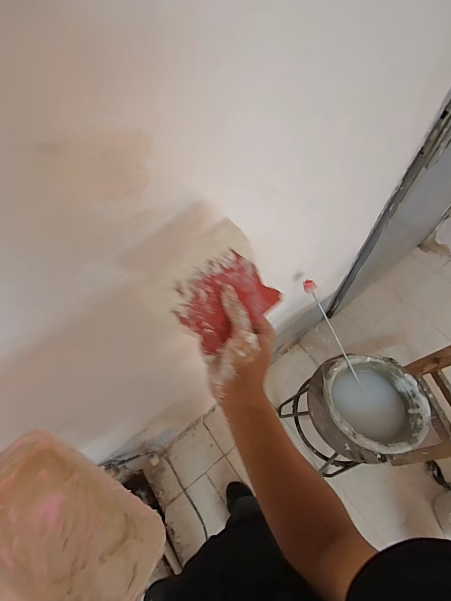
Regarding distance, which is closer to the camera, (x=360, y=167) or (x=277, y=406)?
(x=360, y=167)

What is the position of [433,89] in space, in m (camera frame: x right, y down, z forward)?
(0.388, -0.394, 0.542)

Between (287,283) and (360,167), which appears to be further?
(287,283)

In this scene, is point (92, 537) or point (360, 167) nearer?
point (92, 537)

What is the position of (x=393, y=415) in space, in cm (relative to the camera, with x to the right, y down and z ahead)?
(45.3, 31.1, 78.5)

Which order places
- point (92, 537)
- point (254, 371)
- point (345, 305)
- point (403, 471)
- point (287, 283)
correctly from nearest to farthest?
point (254, 371), point (92, 537), point (287, 283), point (403, 471), point (345, 305)

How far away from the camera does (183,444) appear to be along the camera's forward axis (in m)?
1.204

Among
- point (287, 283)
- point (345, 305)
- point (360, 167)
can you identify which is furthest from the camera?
point (345, 305)

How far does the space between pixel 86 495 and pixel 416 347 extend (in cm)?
143.7

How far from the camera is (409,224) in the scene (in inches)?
57.73

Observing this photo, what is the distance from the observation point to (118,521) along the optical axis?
1.091 ft

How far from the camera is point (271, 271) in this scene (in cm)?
76.4

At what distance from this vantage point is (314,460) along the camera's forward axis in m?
1.165

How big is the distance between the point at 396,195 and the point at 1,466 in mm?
966

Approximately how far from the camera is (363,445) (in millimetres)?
705

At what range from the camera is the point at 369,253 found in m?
1.013

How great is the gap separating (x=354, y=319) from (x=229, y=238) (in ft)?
4.337

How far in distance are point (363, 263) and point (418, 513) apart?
964 mm

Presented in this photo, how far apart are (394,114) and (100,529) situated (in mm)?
826

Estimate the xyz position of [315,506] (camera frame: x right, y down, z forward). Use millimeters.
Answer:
(98, 224, 315)

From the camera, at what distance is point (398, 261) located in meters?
1.567

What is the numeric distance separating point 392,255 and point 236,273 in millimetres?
1535

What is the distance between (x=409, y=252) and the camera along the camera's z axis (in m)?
1.574
